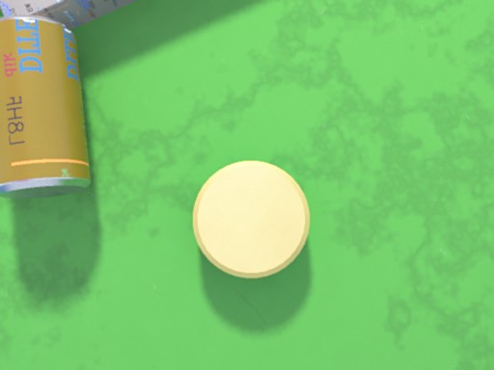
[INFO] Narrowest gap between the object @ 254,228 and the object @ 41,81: 80 mm
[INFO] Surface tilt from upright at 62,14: 0 degrees
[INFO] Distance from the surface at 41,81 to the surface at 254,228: 179 mm
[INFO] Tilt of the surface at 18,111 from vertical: 86 degrees
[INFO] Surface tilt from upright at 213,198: 90 degrees
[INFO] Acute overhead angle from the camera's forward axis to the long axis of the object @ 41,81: 5 degrees
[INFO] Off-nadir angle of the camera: 6 degrees
